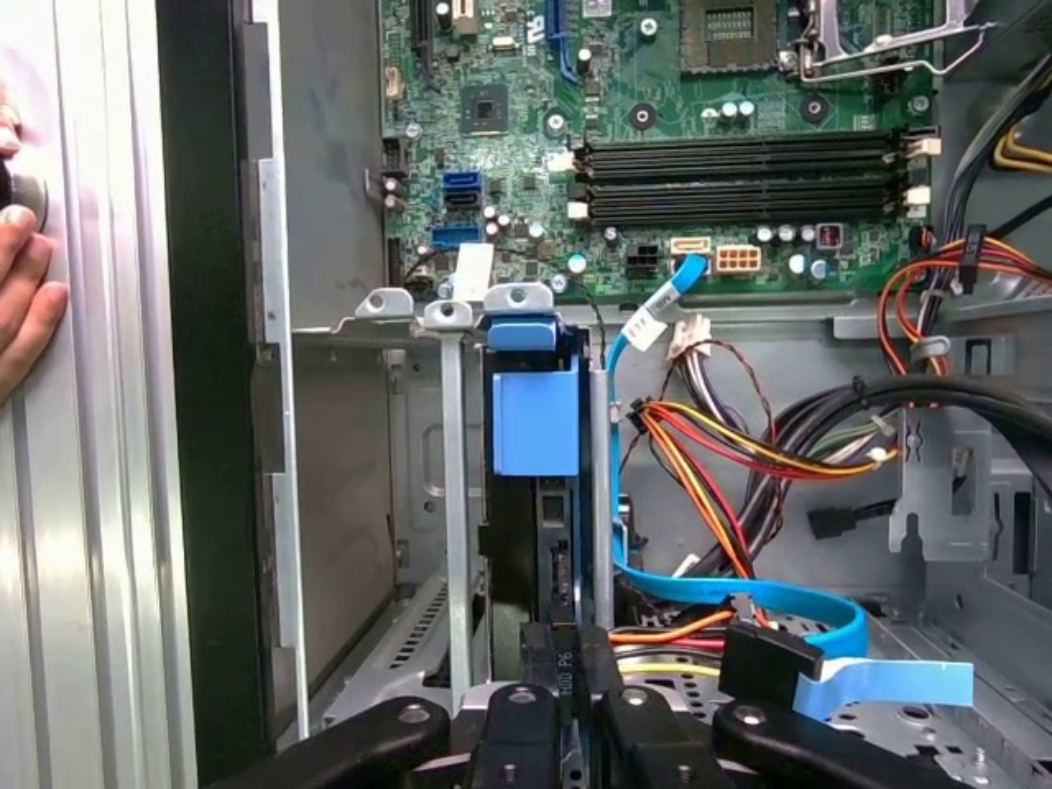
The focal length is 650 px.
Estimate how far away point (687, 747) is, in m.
0.094
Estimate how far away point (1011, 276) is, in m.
0.252
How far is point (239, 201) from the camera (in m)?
0.151
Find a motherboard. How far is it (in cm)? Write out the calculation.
Pixel: (604, 140)
Edge pixels: (385, 152), (936, 152)
Size in pixels = 936 - 385 = 551 px
Real size ≈ 23.7 cm
Depth = focal length * real size / size in pixels = 650 * 23.7 / 551 = 28.0 cm
